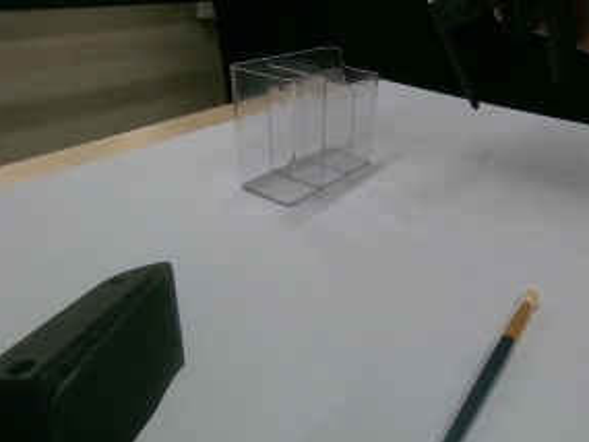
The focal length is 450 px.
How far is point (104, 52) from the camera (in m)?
1.446
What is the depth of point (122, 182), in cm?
38.1
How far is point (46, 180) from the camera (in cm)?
37.6
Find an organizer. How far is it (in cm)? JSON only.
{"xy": [306, 98], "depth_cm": 33.4}
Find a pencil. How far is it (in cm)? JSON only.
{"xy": [494, 364], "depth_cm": 23.2}
